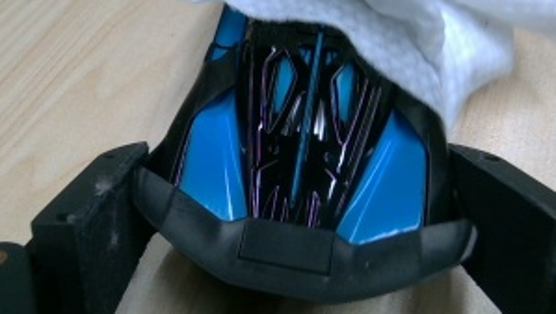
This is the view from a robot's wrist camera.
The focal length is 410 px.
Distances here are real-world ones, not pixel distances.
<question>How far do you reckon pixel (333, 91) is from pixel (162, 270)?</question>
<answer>6.6 cm</answer>
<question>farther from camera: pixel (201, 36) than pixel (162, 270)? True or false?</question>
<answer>true</answer>
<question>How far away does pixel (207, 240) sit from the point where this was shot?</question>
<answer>6.9 cm</answer>
